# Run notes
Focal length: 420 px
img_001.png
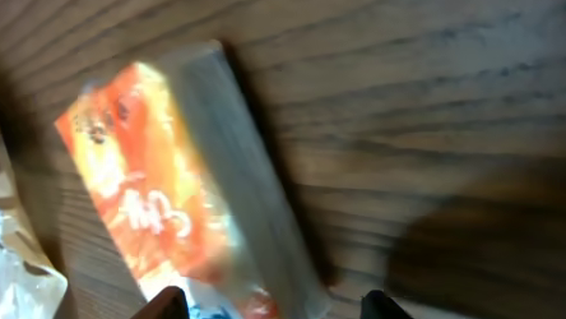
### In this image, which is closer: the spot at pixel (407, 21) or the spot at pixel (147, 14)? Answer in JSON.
{"answer": "spot at pixel (407, 21)"}

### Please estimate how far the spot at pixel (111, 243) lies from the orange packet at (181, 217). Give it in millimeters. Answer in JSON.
{"answer_mm": 100}

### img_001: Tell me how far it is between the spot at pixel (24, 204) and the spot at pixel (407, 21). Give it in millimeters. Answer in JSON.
{"answer_mm": 230}

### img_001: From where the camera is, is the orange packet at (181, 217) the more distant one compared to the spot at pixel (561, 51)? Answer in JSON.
{"answer": true}

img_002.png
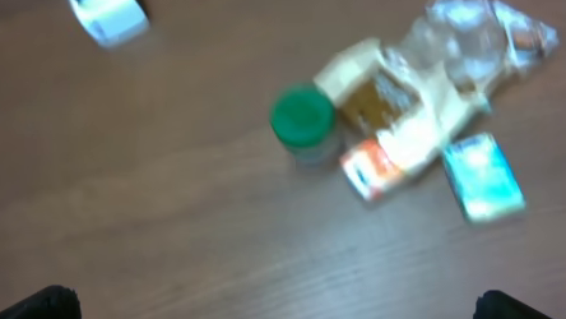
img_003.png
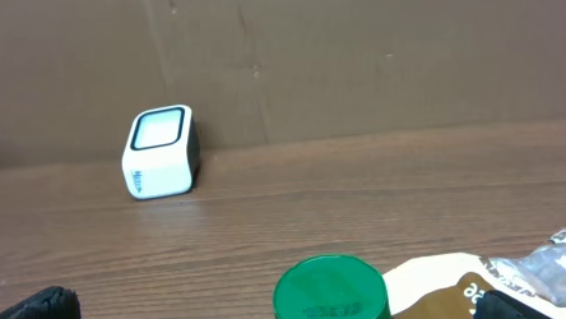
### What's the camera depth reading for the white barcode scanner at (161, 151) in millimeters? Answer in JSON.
{"answer_mm": 541}

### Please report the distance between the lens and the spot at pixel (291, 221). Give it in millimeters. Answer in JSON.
{"answer_mm": 455}

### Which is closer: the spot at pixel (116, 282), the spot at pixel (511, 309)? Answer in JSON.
{"answer": "spot at pixel (511, 309)"}

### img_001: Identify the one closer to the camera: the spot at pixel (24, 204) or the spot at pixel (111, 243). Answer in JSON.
{"answer": "spot at pixel (111, 243)"}

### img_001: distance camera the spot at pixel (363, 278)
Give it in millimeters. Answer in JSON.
{"answer_mm": 104}

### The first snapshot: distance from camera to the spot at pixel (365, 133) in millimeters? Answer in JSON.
{"answer_mm": 89}

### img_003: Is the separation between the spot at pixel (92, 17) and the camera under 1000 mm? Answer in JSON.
{"answer": true}

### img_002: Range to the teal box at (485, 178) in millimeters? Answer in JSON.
{"answer_mm": 400}

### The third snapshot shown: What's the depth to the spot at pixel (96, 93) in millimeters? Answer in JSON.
{"answer_mm": 680}

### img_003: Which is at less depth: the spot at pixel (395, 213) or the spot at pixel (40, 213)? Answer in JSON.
{"answer": "spot at pixel (395, 213)"}

